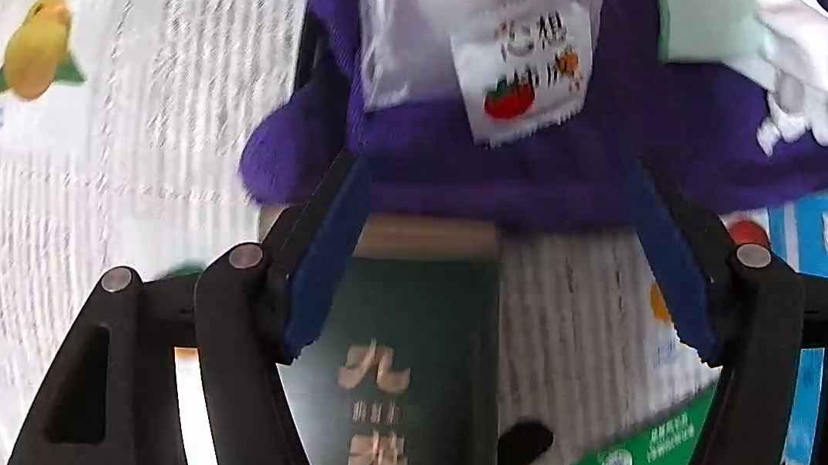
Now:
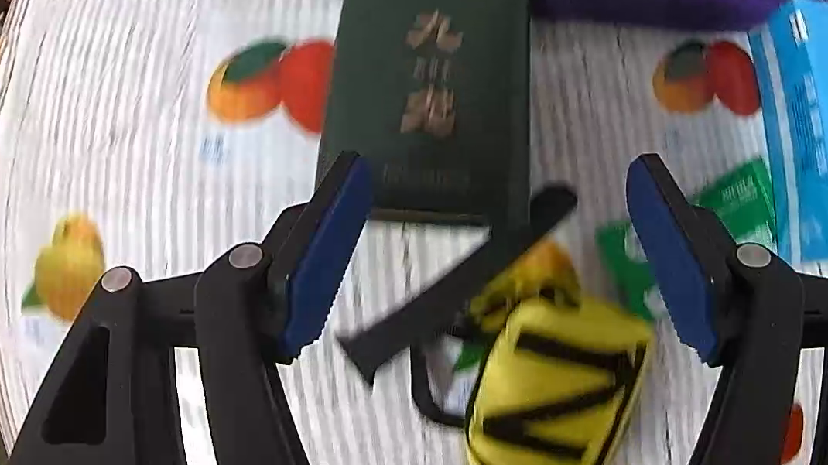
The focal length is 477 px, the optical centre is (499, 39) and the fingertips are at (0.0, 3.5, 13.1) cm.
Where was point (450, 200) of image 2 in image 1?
out of view
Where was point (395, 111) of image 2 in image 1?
[337, 453]
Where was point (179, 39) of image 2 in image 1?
[96, 246]
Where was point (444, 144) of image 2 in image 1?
out of view
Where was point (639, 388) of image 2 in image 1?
out of view
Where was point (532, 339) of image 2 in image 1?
out of view
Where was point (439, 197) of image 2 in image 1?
out of view
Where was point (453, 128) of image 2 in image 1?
out of view
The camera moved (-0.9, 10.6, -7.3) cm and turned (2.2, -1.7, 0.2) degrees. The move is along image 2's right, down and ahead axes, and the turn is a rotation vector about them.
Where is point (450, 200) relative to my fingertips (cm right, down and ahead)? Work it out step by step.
In image 1: out of view, so can't triangulate
Depth by eye ≈ 15.8 cm
Right of the camera ≈ -1.7 cm
Down from the camera ≈ 5.6 cm
Offset = (right, down, depth) − fingertips = (-1.7, 5.6, 15.8) − (0.0, 3.5, 13.1) = (-1.7, 2.1, 2.7) cm
Would closing now pinch that exact spot? no
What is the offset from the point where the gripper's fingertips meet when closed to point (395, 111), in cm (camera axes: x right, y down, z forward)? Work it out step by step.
In image 1: (337, 453)
Lens distortion: too large to triangulate
Depth by eye ≈ 16.8 cm
Right of the camera ≈ -3.8 cm
Down from the camera ≈ 2.6 cm
Offset = (right, down, depth) − fingertips = (-3.8, 2.6, 16.8) − (0.0, 3.5, 13.1) = (-3.8, -0.9, 3.7) cm
Would closing now pinch that exact spot? no
